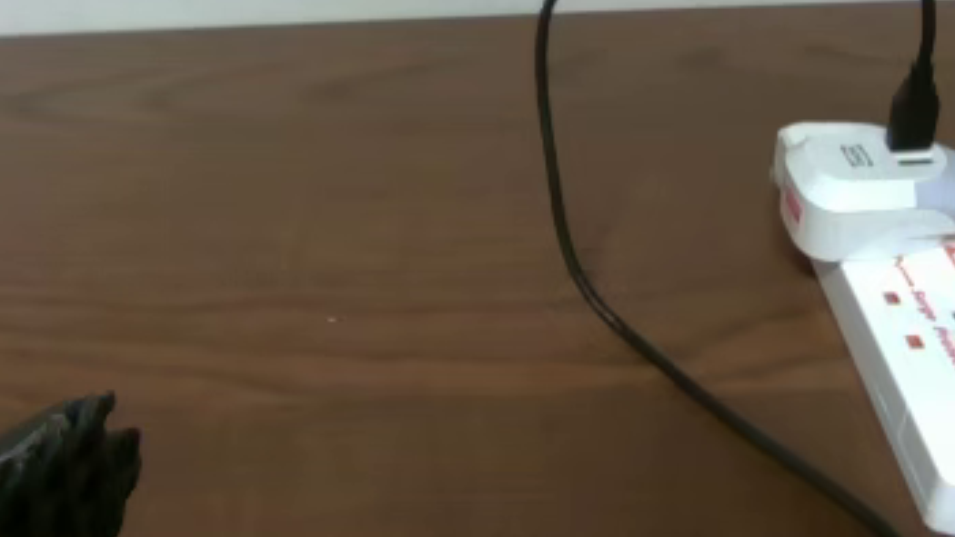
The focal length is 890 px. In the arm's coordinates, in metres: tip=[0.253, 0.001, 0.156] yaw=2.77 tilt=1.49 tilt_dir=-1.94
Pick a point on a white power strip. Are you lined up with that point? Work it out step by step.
White power strip: pixel (939, 325)
Spot straight below the gripper: below the picture
Offset right in the picture ≈ 0.129 m
Offset up in the picture ≈ 0.166 m
Picture right, in the arm's axes = (cos(yaw), sin(yaw)) = (cos(2.77), sin(2.77)) = (-0.932, 0.363)
Picture up, in the arm's axes = (-sin(yaw), cos(yaw)) = (-0.363, -0.932)
Move = offset right × picture right + offset up × picture up = 0.129 × (-0.932, 0.363) + 0.166 × (-0.363, -0.932) = (-0.180, -0.108) m
Goal = tip + move = (0.253, 0.001) + (-0.180, -0.108) = (0.073, -0.107) m
Distance to move = √((-0.180)² + (-0.108)²) = 0.210 m
Lined up (within 0.02 m)? 0.210 ≥ 0.02, so no
